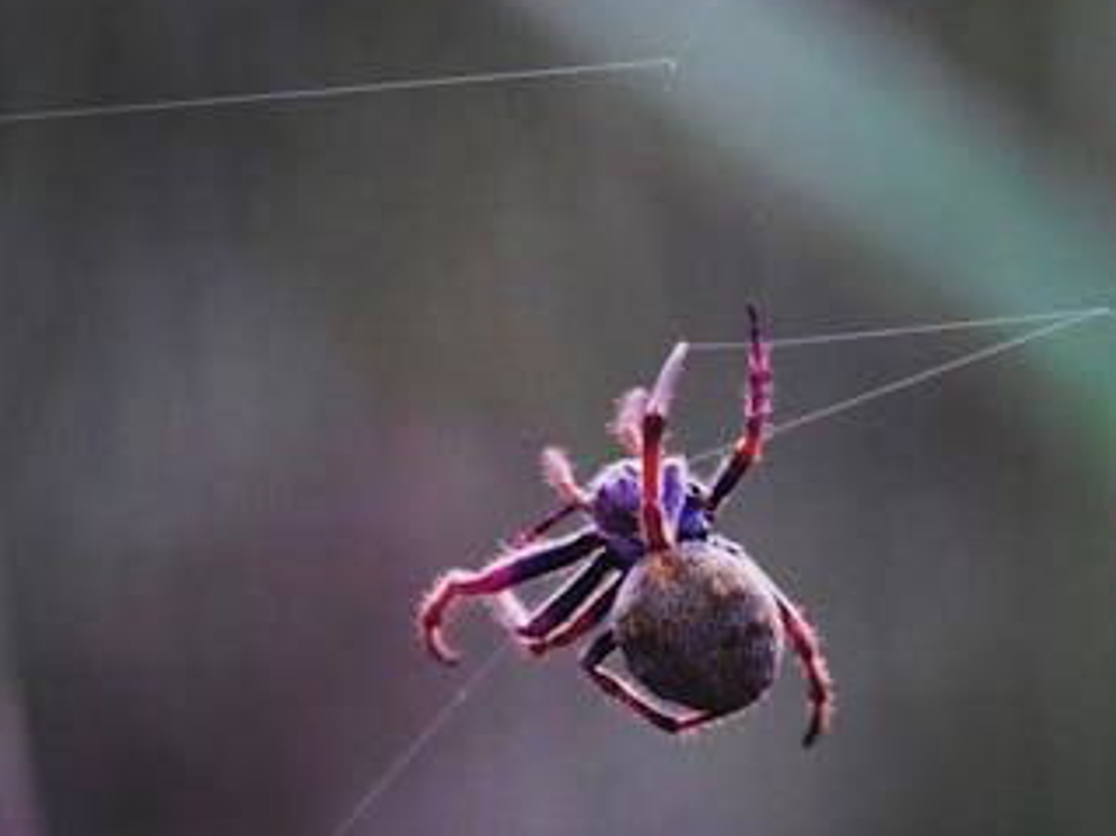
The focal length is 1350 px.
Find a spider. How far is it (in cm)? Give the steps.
Location: (652, 575)
Edge pixels: (558, 449), (806, 743)
Apparent size = √((806 − 558)² + (743 − 449)²) = 385 px
Real size ≈ 2.1 cm
Distance from the camera = focal length × real size ÷ apparent size = 1350 × 2.1 ÷ 385 = 7.4 cm
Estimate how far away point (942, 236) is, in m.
0.103
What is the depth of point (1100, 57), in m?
0.098
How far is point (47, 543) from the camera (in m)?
0.107
